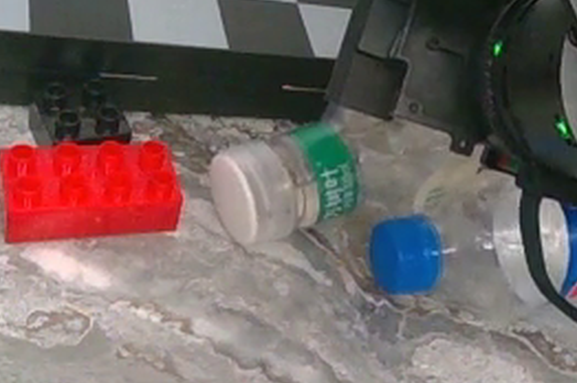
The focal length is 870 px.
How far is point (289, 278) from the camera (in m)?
0.352
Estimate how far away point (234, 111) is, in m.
0.400
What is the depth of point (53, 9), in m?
0.351
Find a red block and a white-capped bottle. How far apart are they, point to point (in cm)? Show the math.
Red block: pixel (93, 185), depth ≈ 32.6 cm
White-capped bottle: pixel (285, 181), depth ≈ 33.6 cm
Gap across the image ≈ 7.1 cm
Depth gap = 33.6 - 32.6 = 1.0 cm
Total distance = √(gap across the image² + depth gap²) = √(7.1² + 1.0²) = 7.2 cm
